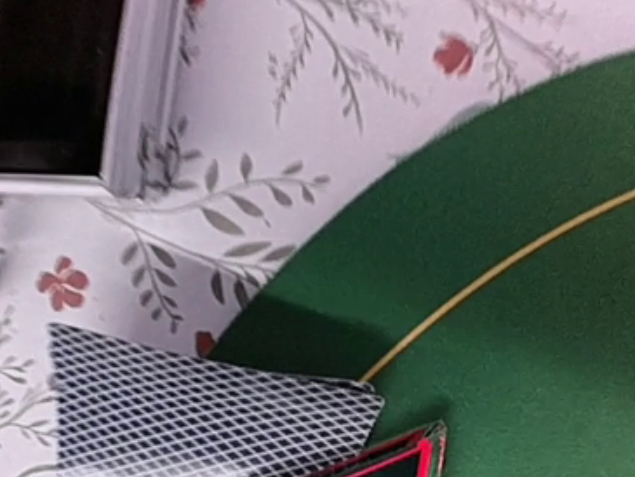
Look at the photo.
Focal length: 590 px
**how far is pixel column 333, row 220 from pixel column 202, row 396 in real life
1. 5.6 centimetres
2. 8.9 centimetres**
1. 5.6 centimetres

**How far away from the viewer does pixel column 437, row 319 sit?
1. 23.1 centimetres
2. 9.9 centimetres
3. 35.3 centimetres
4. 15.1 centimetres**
4. 15.1 centimetres

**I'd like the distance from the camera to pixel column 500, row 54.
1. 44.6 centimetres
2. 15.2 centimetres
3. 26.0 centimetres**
2. 15.2 centimetres

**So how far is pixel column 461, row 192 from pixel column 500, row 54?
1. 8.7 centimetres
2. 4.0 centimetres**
2. 4.0 centimetres

